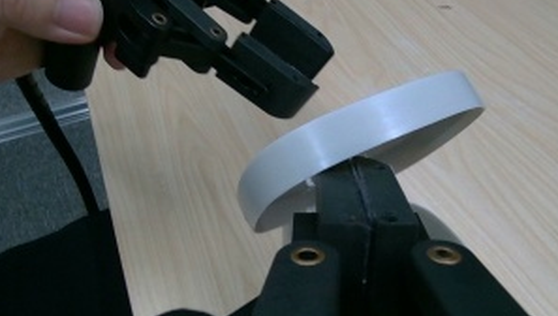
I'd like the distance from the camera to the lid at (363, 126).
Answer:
It's about 10.1 centimeters away.
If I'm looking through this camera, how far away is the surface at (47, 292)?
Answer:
It's roughly 33.9 centimeters from the lens.
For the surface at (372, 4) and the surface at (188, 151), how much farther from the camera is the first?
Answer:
by 12.5 centimeters
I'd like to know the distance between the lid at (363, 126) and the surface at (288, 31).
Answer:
They're about 11.0 centimeters apart.
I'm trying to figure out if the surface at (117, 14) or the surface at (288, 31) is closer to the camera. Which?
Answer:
The surface at (117, 14) is in front.
